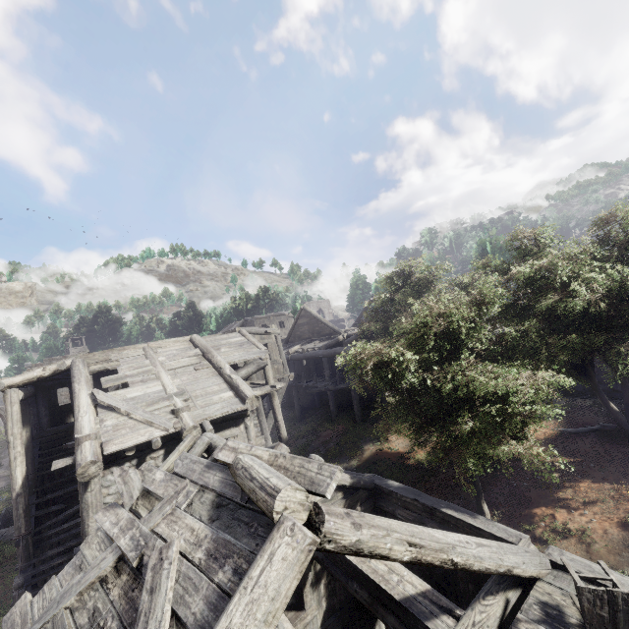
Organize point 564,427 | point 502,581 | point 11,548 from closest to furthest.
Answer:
point 502,581, point 564,427, point 11,548

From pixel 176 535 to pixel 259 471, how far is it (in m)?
1.64

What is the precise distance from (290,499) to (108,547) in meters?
3.62

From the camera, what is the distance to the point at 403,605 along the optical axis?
528 centimetres

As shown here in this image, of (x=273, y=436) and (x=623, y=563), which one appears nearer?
(x=623, y=563)

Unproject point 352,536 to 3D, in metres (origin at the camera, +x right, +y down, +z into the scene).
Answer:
(0.41, 2.38, 3.38)

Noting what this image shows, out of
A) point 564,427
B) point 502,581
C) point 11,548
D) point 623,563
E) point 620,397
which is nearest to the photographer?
point 502,581

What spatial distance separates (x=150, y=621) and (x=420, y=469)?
1413cm

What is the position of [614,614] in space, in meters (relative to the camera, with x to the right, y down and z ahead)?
(4.02, 4.02, 4.21)

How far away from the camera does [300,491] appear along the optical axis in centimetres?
342

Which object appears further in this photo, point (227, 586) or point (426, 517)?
point (426, 517)

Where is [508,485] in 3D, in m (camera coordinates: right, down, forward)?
(6.97, 6.12, 11.29)

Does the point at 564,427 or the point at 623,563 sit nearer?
the point at 623,563

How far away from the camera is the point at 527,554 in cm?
527

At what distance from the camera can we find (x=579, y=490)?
401 inches

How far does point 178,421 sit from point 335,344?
53.5 ft

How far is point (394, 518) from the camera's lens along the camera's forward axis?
8.93m

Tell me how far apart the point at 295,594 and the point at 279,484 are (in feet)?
35.5

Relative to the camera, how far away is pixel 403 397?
1027 cm

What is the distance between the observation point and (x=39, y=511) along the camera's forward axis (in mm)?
12508

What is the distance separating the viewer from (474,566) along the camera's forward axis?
439 centimetres

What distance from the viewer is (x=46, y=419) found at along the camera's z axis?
15344 mm

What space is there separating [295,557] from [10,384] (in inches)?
550
